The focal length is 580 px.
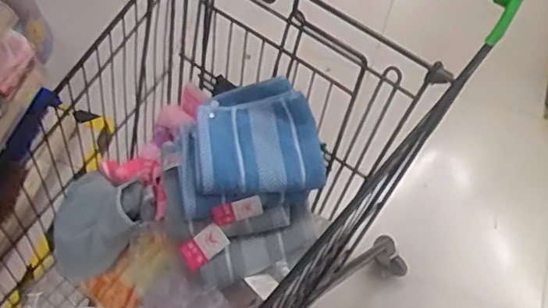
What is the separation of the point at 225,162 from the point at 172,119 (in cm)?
25.6

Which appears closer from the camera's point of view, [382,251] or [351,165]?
[351,165]

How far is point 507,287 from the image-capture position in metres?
1.464

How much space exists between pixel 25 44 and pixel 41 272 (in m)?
0.552

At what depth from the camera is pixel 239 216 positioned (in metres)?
0.841

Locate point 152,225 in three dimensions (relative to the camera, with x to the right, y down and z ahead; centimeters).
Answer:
(-19.2, 11.3, 92.5)

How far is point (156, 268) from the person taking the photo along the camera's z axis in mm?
900

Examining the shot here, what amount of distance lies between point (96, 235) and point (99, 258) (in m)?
0.040

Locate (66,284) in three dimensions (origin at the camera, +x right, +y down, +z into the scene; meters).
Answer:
(-0.364, 0.229, 1.026)

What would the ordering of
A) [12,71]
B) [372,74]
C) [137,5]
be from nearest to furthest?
[372,74] < [137,5] < [12,71]

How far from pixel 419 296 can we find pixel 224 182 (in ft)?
2.677

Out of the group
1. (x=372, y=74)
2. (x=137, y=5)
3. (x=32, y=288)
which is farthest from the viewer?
(x=32, y=288)

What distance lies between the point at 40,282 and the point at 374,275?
30.93 inches

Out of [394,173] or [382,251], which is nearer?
[394,173]

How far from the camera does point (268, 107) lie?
33.78 inches

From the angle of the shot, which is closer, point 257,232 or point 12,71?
point 257,232

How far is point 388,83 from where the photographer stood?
80.1cm

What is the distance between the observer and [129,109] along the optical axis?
100.0 centimetres

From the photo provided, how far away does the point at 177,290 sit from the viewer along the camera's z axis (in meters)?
0.840

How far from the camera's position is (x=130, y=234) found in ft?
3.008

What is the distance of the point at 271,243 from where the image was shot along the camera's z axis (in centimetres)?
85.7

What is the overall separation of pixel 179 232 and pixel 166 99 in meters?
0.271

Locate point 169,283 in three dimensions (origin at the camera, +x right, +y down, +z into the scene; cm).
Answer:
(-15.5, 19.1, 86.3)
